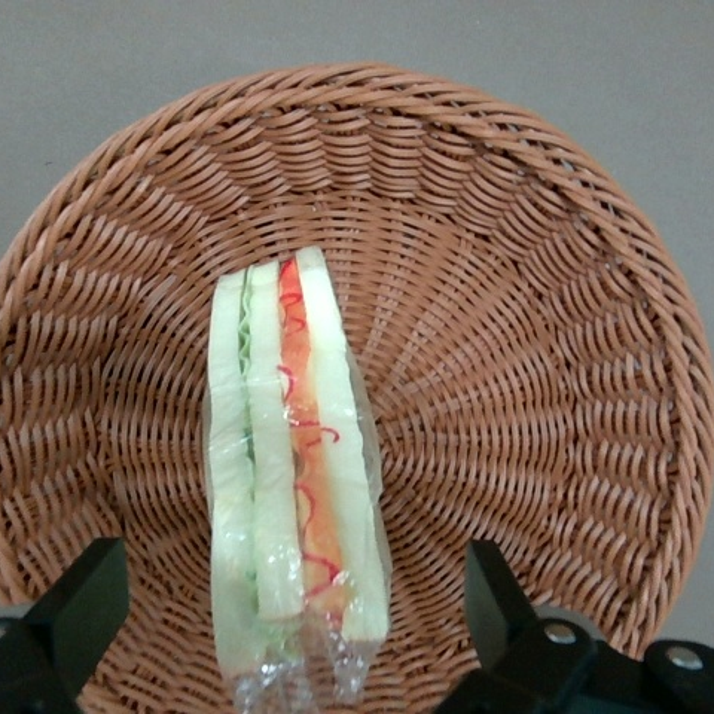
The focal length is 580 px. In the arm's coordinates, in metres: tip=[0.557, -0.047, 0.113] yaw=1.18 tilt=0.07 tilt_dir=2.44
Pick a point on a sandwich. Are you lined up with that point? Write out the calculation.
Sandwich: pixel (293, 491)
Going straight down, the gripper lands at: (300, 549)
Error right in the picture ≈ -0.002 m
Error up in the picture ≈ 0.014 m
Picture right, in the arm's axes = (cos(yaw), sin(yaw)) = (cos(1.18), sin(1.18)) = (0.381, 0.925)
Picture up, in the arm's axes = (-sin(yaw), cos(yaw)) = (-0.925, 0.381)
Move = error right · picture right + error up · picture up = -0.002 · (0.381, 0.925) + 0.014 · (-0.925, 0.381) = (-0.014, 0.003) m
Target = tip + move = (0.557, -0.047) + (-0.014, 0.003) = (0.543, -0.044) m
Distance to move = √((-0.014)² + 0.003²) = 0.014 m
Lined up (within 0.02 m)? 0.014 < 0.02, so yes
